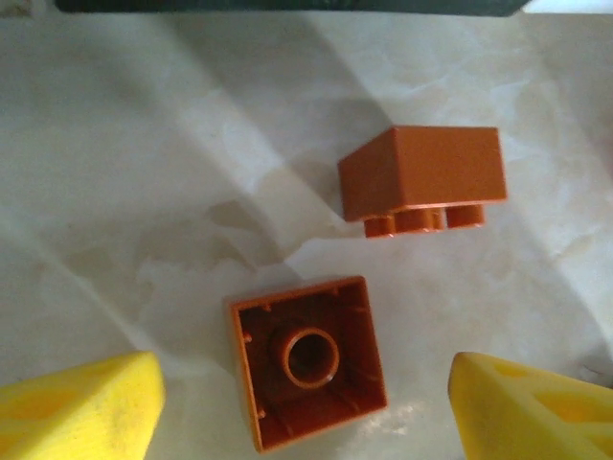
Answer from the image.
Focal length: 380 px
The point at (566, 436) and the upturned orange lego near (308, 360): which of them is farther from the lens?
upturned orange lego near (308, 360)

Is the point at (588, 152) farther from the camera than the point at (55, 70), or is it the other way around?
point at (588, 152)

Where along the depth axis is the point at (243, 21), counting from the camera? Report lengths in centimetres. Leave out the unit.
11.0

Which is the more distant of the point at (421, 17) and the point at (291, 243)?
point at (421, 17)

